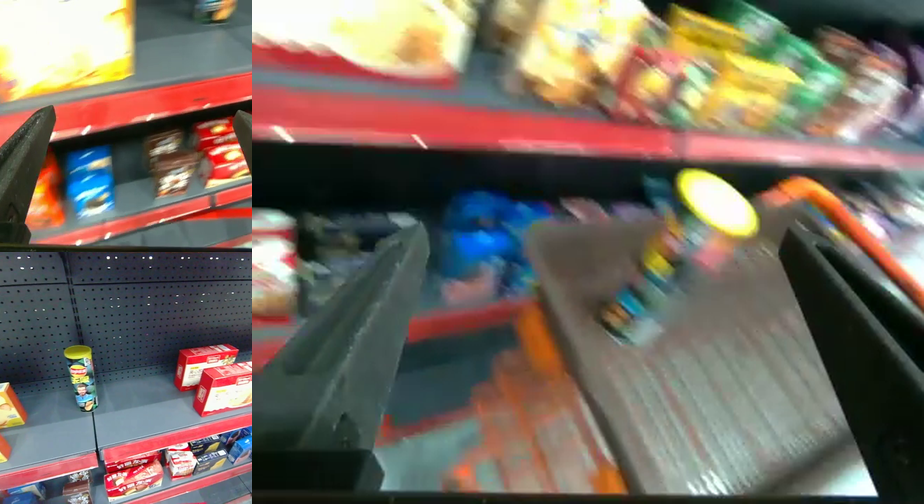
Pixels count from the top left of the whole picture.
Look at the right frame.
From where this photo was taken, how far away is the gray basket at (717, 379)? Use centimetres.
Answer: Roughly 57 cm from the viewpoint.
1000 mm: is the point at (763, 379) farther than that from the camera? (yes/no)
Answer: no
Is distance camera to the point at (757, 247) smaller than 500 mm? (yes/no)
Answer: no
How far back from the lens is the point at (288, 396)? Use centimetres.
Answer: It's 7 cm away.
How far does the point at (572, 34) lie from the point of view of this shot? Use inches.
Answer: I'd say 20 in.
